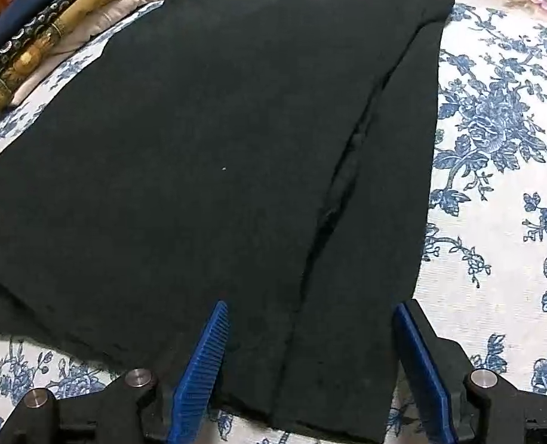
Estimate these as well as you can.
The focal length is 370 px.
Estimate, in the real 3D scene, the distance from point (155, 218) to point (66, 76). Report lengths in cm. 30.1
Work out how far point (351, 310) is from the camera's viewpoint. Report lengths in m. 0.142
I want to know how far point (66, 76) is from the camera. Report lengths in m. 0.359
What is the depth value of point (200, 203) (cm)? 18.5
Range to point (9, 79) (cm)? 32.6
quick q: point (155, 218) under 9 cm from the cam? Nope.
